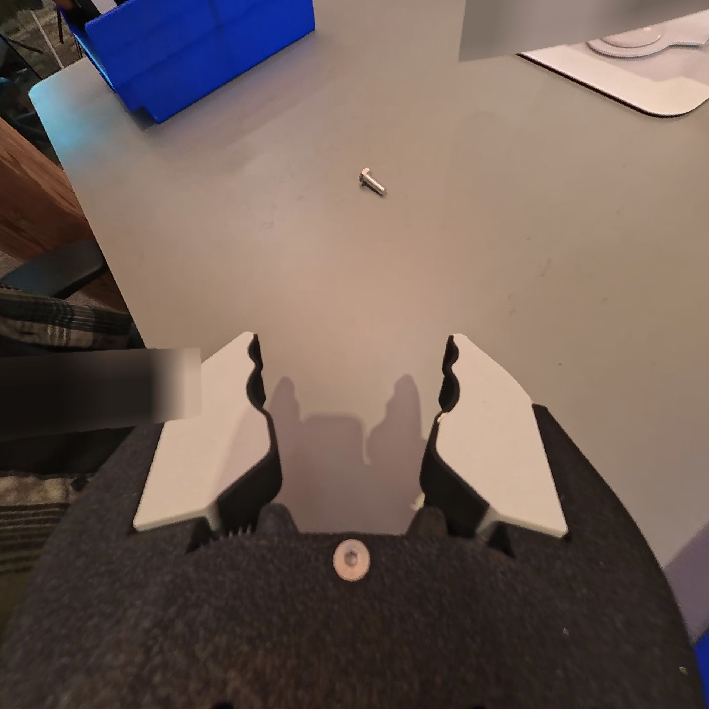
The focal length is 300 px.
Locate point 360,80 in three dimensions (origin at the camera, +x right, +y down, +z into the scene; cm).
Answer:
(0.8, -34.3, 37.2)

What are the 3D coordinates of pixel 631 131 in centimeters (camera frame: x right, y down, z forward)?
(26.5, -21.4, 28.5)

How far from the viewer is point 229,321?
10.87 inches

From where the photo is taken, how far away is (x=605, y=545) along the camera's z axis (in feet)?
0.18

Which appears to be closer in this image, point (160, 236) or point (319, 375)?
point (319, 375)

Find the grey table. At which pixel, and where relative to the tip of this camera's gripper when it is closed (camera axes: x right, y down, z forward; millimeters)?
(499, 268), offset (124, -64, 112)

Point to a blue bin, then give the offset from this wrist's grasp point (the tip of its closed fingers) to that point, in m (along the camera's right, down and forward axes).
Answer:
(199, 50), offset (-0.191, -0.367, 0.224)

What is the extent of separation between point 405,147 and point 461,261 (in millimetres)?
158

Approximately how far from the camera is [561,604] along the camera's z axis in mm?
45

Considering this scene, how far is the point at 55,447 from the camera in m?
0.25

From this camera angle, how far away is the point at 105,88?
45.3 centimetres

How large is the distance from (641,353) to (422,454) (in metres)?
0.17

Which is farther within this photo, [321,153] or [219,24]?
[219,24]

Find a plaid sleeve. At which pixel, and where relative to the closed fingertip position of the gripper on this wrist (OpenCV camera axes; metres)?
(57, 318), offset (-0.316, -0.029, 0.173)

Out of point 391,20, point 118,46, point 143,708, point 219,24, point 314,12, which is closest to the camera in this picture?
point 143,708

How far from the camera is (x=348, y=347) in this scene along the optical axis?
0.25 m

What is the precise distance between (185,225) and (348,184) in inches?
7.24

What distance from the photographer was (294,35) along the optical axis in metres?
0.41

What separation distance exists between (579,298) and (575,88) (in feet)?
0.84

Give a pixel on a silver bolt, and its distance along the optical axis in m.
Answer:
(372, 182), 0.299 m

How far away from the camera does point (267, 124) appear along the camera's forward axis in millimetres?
368
